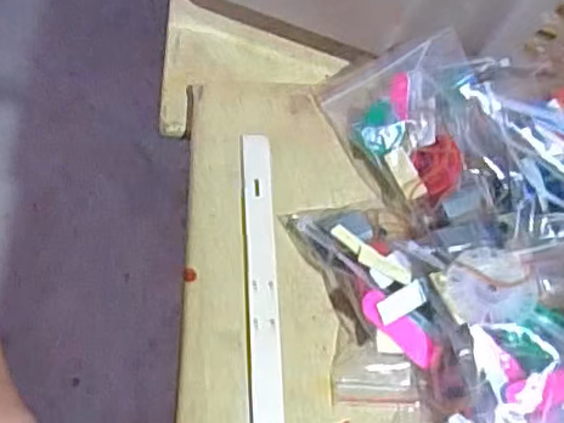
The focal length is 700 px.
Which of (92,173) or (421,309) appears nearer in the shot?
(421,309)

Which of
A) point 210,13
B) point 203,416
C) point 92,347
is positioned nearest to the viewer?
point 203,416

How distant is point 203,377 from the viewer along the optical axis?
1.151 feet

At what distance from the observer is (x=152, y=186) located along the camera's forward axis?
119.5 centimetres

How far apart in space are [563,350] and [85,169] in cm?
98.6

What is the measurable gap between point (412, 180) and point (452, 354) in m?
0.092

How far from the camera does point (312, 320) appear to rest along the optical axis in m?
0.375

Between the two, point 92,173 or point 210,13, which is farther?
point 92,173

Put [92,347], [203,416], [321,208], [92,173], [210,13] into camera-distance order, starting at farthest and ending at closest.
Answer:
[92,173] → [92,347] → [210,13] → [321,208] → [203,416]

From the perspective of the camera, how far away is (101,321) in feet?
3.594

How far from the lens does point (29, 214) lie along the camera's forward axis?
1143mm

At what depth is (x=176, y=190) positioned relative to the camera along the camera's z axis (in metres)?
1.189

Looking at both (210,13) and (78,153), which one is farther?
(78,153)

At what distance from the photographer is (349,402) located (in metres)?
0.358

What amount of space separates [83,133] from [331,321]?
3.169ft

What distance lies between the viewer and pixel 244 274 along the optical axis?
0.373 m

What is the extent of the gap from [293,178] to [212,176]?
4.6cm

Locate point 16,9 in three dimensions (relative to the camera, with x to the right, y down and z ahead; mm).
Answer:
(-514, -394, 1280)

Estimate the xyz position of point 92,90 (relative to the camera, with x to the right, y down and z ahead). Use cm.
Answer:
(-35.6, -22.8, 126.9)

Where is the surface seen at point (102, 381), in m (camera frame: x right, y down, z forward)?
(-0.281, 0.264, 1.070)

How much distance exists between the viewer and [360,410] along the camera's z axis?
0.357 metres

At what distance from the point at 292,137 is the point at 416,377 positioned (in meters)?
0.144
